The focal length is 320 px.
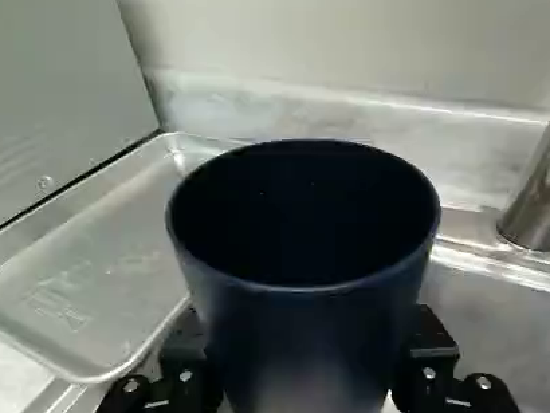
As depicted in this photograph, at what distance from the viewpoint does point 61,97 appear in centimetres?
37.0

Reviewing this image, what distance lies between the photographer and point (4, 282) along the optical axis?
1.026 feet

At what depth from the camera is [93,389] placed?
8.78 inches

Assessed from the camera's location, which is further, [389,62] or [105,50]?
[105,50]

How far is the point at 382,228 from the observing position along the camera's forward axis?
12.0cm

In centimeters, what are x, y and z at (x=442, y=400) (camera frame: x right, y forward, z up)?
(5.9, 10.2, -6.8)

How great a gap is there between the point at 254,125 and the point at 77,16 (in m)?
0.215

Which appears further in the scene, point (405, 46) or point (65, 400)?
point (405, 46)

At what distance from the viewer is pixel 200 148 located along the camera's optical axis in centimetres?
48.7

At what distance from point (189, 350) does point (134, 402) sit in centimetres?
2.4

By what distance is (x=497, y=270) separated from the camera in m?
0.265

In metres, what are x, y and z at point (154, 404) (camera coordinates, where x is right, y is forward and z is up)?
(-0.044, 0.114, -0.073)

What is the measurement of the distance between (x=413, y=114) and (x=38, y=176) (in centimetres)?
40.8

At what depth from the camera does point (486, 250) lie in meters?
0.279

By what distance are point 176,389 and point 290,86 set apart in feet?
1.233

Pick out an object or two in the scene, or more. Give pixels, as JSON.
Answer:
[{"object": "cup", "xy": [299, 337]}]

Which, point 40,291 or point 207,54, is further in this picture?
point 207,54

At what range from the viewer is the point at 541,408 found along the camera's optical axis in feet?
0.962
